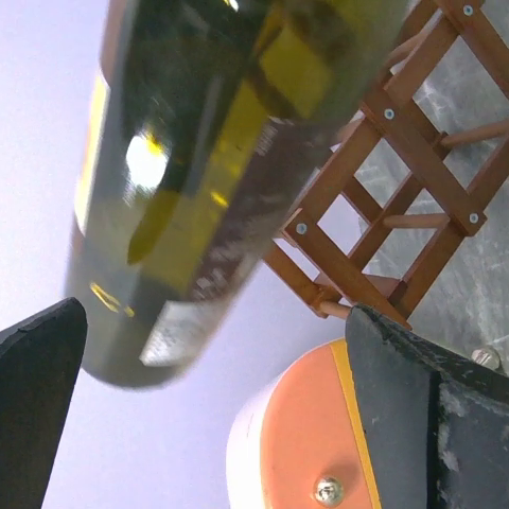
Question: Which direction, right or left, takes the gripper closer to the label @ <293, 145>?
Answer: right

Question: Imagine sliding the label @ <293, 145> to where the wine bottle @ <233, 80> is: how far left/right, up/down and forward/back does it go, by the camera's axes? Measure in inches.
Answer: left: 0.6 in, up: 0.5 in, back: 0.5 in

